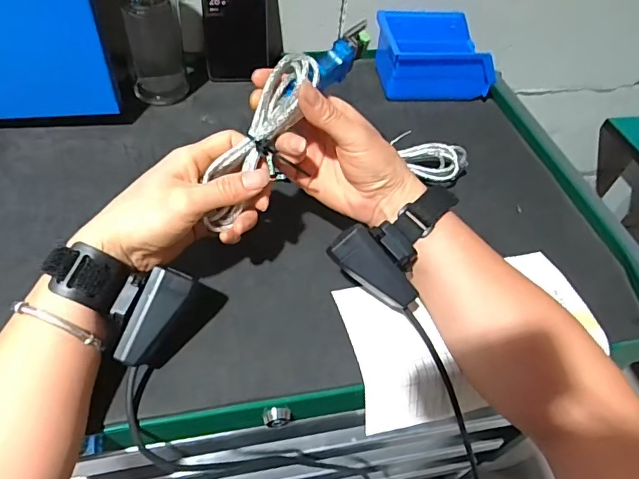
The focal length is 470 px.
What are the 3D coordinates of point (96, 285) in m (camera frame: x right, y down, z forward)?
(-0.141, 0.029, 0.292)

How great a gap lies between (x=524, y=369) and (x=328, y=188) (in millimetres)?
193

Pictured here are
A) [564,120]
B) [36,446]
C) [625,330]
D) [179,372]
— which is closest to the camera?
[36,446]

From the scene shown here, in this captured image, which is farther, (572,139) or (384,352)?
(572,139)

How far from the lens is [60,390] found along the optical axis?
28.1 cm

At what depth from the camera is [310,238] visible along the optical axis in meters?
0.443

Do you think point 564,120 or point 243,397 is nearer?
point 243,397

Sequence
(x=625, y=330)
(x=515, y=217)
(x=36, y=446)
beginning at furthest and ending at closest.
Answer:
(x=515, y=217), (x=625, y=330), (x=36, y=446)

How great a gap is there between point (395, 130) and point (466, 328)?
0.300 m

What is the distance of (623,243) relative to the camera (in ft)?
1.558

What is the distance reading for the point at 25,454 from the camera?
263 millimetres

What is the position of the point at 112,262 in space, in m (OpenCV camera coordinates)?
(-0.135, 0.015, 0.301)

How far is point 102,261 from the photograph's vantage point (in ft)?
0.972

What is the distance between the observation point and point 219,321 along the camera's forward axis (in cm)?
37.4

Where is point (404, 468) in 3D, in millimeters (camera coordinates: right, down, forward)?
(116, 315, 647)

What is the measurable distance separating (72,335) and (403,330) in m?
0.238

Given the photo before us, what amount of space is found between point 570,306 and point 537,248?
6.7 centimetres

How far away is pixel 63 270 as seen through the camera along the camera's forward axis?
0.287m

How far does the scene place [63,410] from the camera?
0.281 m

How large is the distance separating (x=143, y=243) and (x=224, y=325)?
0.102m

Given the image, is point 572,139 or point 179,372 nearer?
point 179,372

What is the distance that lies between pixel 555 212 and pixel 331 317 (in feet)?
0.896

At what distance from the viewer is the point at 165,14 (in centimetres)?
49.2
